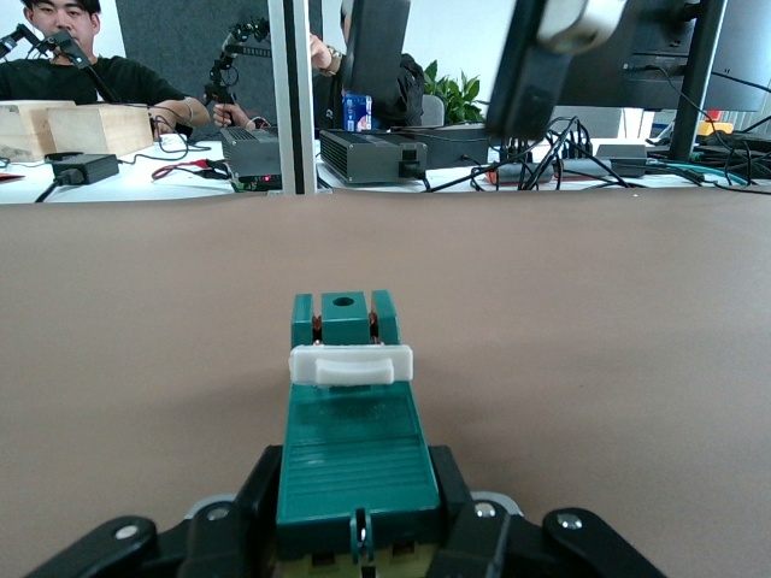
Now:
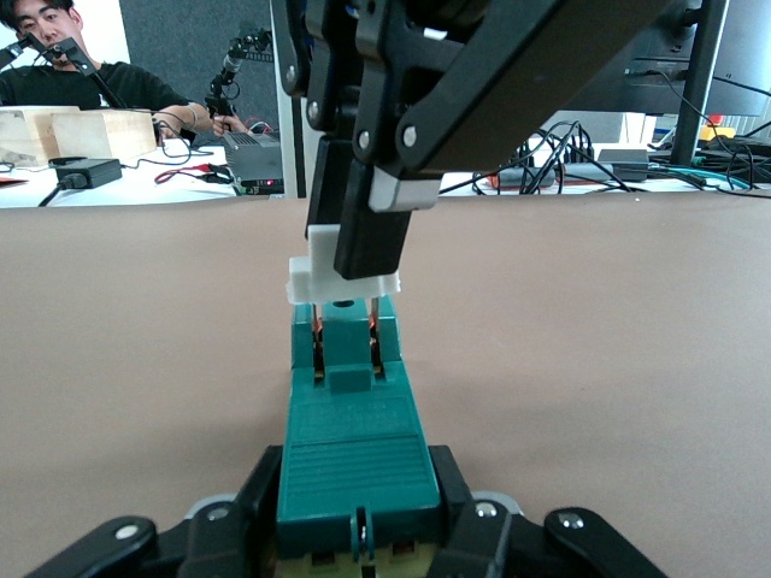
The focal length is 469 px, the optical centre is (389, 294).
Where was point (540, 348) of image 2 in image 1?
[539, 345]
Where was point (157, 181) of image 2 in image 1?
[154, 176]
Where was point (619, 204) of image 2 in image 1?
[617, 199]
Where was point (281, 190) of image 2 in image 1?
[279, 186]
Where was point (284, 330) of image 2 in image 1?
[284, 328]
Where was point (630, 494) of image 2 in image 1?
[629, 492]
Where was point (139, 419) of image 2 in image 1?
[138, 418]
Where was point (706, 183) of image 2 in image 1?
[704, 179]
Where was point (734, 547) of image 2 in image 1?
[731, 544]
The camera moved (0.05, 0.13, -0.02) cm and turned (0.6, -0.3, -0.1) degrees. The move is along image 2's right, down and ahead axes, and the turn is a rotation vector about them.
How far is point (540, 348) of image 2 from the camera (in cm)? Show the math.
In image 1: (539, 345)
Lens distortion: small
Without the rotation = (539, 345) rotated by (-0.6, 0.3, 0.1) degrees = (542, 350)
Disparity in x = 542 - 540 = 2 px, too small to triangulate
Depth by eye: about 24.7 cm
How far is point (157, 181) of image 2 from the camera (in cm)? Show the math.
In image 1: (154, 176)
Lens distortion: small
Without the rotation = (154, 176) rotated by (-0.6, 0.3, 0.1) degrees = (158, 181)
Disparity in x = 158 - 157 = 1 px, too small to triangulate
Depth by eye: about 68.5 cm
